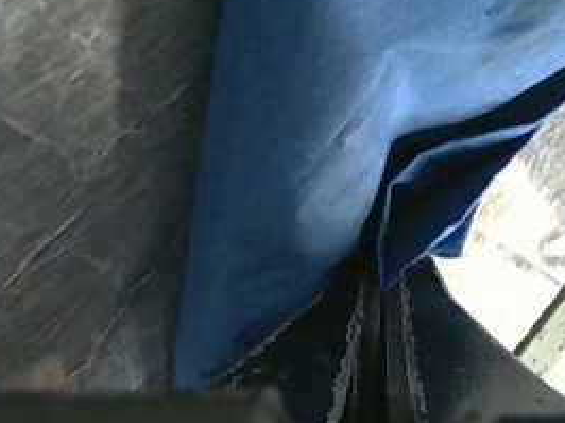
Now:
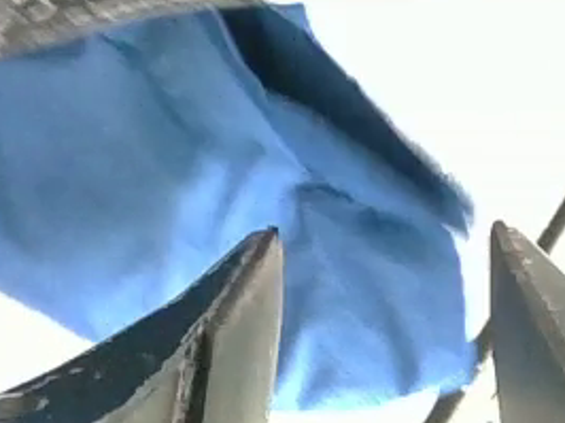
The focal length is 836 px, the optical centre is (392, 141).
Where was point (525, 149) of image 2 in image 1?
[547, 264]
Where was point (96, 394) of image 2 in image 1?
on the gripper
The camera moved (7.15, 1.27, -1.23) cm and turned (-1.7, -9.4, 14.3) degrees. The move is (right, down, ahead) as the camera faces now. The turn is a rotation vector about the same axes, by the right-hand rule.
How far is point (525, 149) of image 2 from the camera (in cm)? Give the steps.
Match in image 1: (547, 264)
Lens distortion: small
Corrected for the turn = (547, 264) rotated by (1.7, 9.4, -14.3) degrees = (717, 183)
Parallax in x = 717 - 525 = 192 px
Pixels from centre = 717 - 392 = 325 px
Depth = (focal length * move right - pixels from centre * move ahead) / parallax = (836 * 7.15 - 325 * (-1.23)) / 192 = (5977.4 - (-399.75)) / 192 = 6377.15 / 192 = 33.2 cm
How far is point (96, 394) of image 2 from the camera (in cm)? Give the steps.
Match in image 1: it moves with the camera, so can't triangulate
Depth by eye ≈ 7.7 cm
